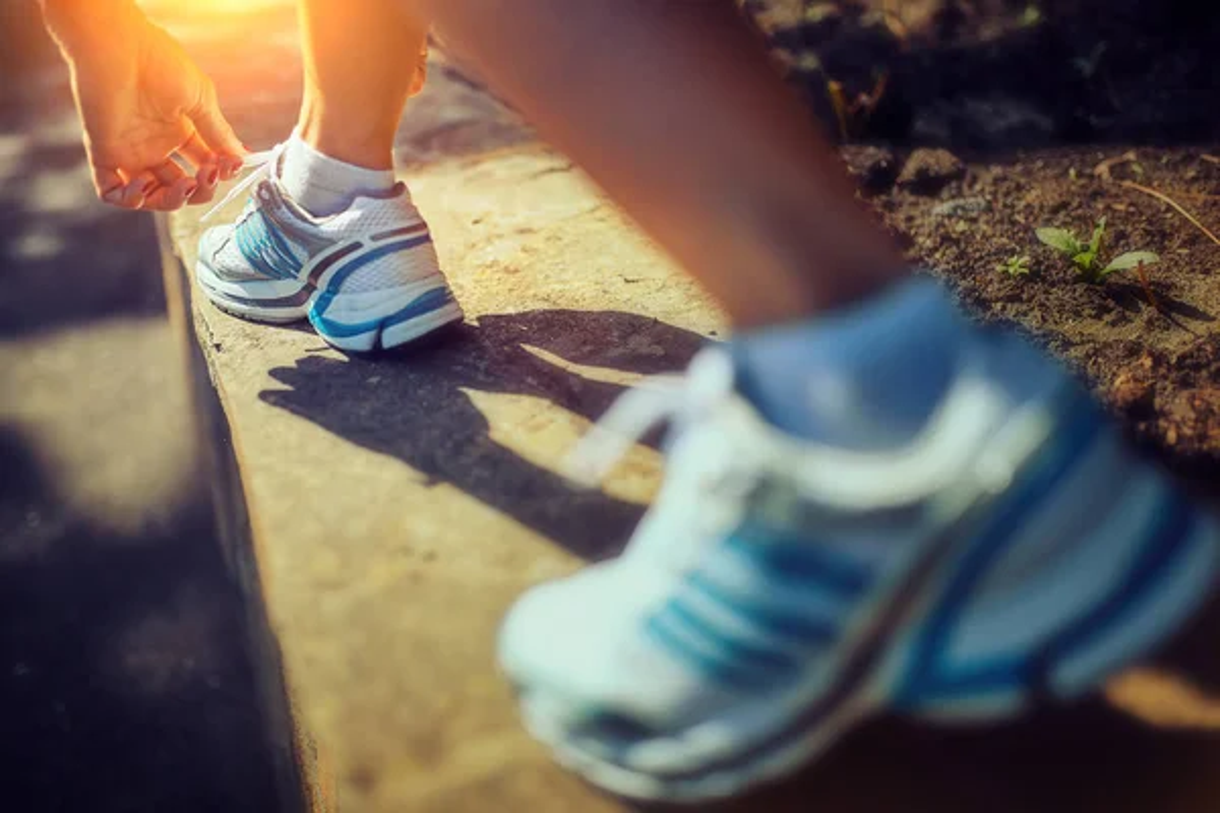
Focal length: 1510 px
[request] What is the true length of the green sprout at (1092, 253), not its size in pixels? Use a full sentence.
[reply] Along its longest axis, the green sprout at (1092, 253) measures 87 mm.
[request] Please tell me the depth of the green sprout at (1092, 253) as seen from the camera. Use a full sentence.
[reply] From where the picture was taken, the green sprout at (1092, 253) is about 1071 mm away.
